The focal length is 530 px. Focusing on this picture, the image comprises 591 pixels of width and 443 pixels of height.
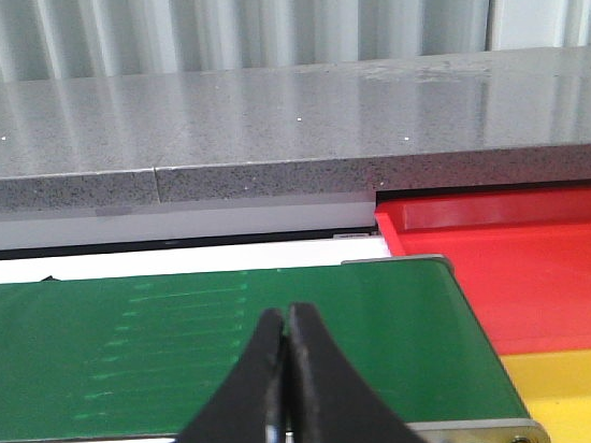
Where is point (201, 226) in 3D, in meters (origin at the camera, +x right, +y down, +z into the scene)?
(-0.102, 0.005, 0.571)

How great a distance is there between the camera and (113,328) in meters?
0.331

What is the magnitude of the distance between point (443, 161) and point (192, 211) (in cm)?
26.1

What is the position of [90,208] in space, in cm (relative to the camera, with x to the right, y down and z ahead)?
(-21.2, -1.4, 54.5)

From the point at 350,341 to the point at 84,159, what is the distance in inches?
15.27

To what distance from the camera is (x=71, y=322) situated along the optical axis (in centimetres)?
33.9

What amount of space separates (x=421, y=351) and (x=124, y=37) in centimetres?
95.7

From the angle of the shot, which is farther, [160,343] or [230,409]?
[160,343]

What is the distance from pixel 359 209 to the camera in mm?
565

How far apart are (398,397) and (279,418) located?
209mm

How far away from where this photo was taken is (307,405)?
0.077 metres

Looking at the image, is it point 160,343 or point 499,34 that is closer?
point 160,343

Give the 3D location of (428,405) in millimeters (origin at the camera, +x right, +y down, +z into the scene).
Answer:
(64, 89, 263)

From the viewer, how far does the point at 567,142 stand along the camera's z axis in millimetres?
529

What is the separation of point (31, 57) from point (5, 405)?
964 millimetres

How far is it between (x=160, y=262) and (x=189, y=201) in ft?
0.232

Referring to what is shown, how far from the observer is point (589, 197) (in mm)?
557

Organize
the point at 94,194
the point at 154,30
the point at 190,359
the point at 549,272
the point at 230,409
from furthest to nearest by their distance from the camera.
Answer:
the point at 154,30
the point at 94,194
the point at 549,272
the point at 190,359
the point at 230,409

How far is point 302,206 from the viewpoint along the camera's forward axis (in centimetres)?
56.0

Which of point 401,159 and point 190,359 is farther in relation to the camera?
point 401,159

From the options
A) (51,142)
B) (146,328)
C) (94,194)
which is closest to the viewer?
(146,328)

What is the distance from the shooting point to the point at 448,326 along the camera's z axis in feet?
1.045

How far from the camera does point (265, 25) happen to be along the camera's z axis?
1.048 m
